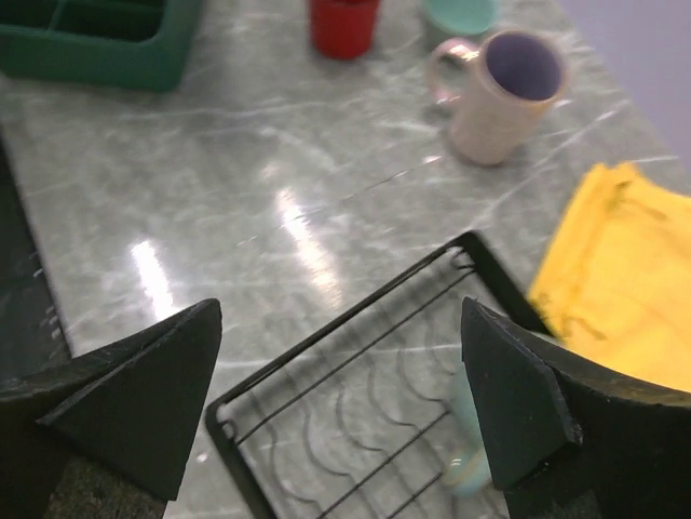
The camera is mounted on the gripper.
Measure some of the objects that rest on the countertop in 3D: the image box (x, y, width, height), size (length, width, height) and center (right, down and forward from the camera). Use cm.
- pink mug: [428, 30, 140, 135], [12.6, 8.8, 11.6], [14.5, -17.3, 44.7] cm

